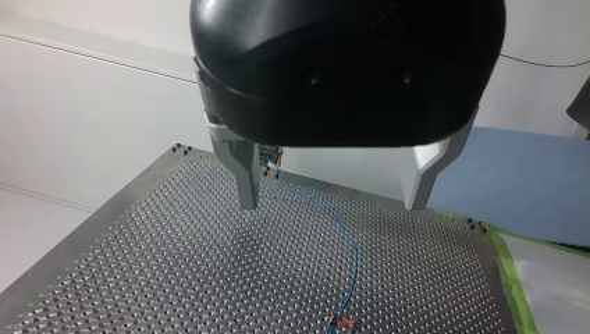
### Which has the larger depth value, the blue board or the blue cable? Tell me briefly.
My answer is the blue board.

